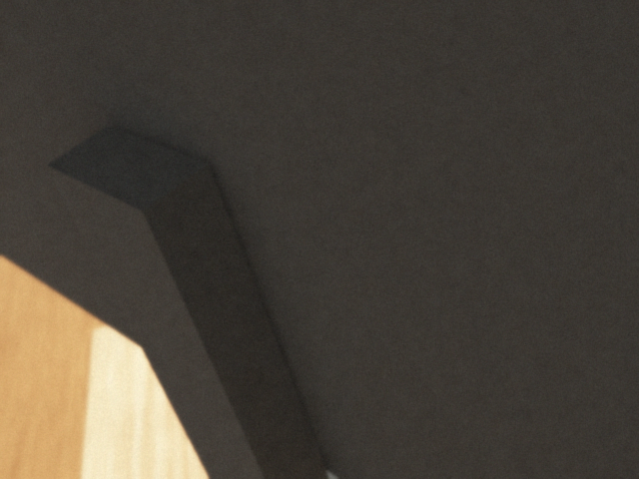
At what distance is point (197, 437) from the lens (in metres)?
0.350

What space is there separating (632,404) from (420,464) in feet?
0.351

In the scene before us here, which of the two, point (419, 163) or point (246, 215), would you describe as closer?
point (419, 163)

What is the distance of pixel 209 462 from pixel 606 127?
10.18 inches

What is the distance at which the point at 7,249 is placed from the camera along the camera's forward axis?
1.677 feet

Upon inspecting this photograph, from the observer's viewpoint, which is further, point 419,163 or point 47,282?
point 47,282

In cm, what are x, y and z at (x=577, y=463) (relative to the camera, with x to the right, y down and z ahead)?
(6.3, 5.5, 21.5)

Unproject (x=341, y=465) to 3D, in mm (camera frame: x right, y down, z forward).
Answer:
(9, 86, 332)

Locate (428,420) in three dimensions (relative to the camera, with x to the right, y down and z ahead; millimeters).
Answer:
(32, 53, 258)

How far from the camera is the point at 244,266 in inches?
10.98

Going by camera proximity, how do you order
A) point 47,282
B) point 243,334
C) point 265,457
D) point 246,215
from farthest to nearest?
point 47,282
point 265,457
point 243,334
point 246,215

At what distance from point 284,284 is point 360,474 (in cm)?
9.2

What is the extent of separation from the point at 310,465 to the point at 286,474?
0.013 meters

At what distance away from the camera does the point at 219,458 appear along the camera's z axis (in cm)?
34.6

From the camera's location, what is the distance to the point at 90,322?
1733 mm

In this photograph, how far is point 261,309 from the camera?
29.0 cm

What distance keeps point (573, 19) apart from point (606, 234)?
43 millimetres

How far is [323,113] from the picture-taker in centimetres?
20.2

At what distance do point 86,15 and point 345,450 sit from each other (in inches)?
6.86

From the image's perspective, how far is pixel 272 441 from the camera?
0.314 meters

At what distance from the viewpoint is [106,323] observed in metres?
0.452

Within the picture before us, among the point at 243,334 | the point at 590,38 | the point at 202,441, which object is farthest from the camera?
the point at 202,441
